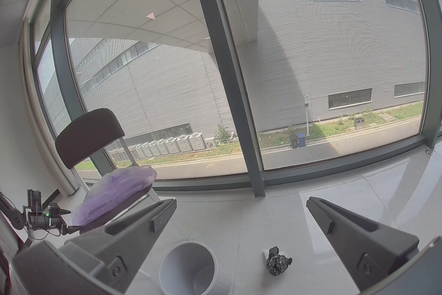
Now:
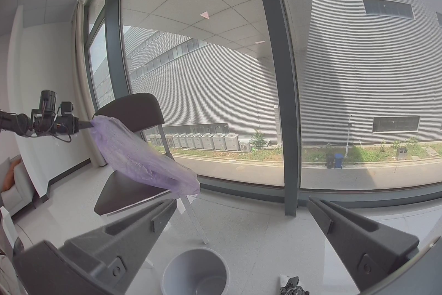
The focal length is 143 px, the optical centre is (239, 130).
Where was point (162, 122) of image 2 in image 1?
[122, 134]
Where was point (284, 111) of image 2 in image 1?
[233, 103]
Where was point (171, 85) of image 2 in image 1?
[125, 96]
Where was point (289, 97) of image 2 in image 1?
[235, 91]
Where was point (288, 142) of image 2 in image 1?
[241, 132]
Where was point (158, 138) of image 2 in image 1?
[121, 153]
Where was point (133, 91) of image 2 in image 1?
[88, 108]
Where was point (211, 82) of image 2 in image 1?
[163, 87]
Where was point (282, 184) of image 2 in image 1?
[246, 170]
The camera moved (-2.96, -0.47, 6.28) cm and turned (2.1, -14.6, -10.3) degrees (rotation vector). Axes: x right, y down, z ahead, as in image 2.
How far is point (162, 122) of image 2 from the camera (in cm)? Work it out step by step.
Match in image 1: (122, 134)
Lens distortion: too large to triangulate
Depth by eye ~ 73.9 cm
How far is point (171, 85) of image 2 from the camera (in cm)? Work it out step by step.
Match in image 1: (125, 96)
Lens distortion: too large to triangulate
Depth by eye ~ 93.1 cm
